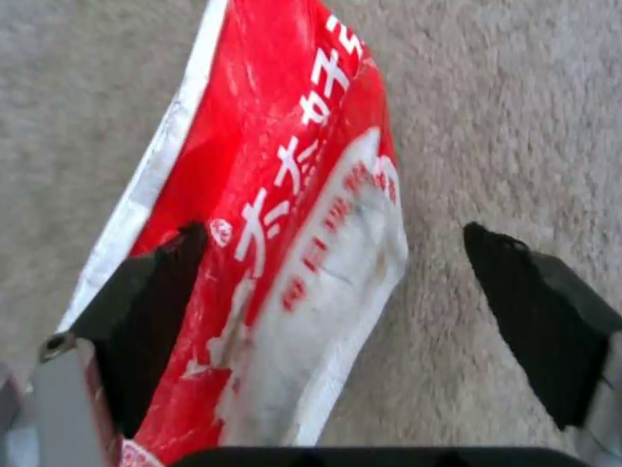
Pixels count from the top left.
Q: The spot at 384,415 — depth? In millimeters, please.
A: 120
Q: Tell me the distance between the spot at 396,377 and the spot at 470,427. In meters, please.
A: 0.035
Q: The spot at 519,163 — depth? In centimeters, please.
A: 13.0
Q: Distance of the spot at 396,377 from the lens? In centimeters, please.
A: 12.1
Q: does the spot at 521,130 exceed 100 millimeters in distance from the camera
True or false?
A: True
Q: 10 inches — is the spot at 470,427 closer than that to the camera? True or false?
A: True
